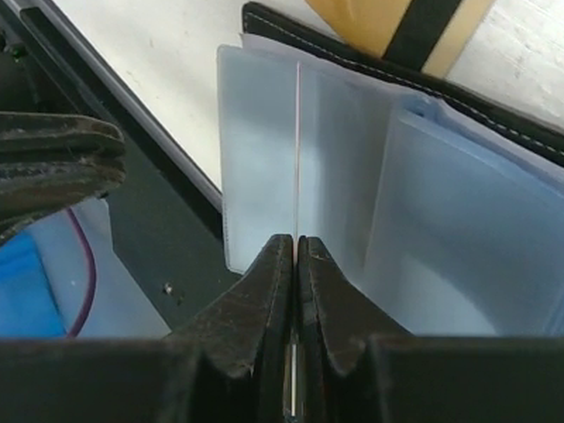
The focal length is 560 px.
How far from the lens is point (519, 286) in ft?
0.414

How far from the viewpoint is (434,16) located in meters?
0.133

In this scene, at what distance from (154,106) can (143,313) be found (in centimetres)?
21.8

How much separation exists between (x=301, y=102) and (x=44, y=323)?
695mm

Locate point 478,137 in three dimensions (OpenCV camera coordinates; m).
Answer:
(0.047, -0.018, 0.129)

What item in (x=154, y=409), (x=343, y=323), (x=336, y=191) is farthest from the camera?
(x=336, y=191)

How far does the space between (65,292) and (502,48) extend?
2.200 ft

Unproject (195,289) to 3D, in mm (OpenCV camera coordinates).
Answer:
(-51, 46, 334)

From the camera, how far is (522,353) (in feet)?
0.108

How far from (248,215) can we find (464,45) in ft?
0.355

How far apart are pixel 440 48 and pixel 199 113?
0.452 ft

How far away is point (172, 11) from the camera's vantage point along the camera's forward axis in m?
0.234

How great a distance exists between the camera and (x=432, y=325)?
0.156 meters

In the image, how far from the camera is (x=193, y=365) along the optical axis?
38mm

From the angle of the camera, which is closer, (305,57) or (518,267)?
(518,267)

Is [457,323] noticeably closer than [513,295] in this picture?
No

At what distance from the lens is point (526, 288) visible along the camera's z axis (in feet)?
0.407

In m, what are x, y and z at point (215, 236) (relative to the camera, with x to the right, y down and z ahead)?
(-0.034, 0.012, 0.289)

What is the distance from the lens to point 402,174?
0.147m

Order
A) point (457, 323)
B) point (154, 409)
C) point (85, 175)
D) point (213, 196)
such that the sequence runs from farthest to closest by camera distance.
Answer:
point (213, 196)
point (457, 323)
point (85, 175)
point (154, 409)

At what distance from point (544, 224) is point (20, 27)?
0.401 meters

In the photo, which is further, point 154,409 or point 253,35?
point 253,35

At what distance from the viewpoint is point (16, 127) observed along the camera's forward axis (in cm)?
10.6
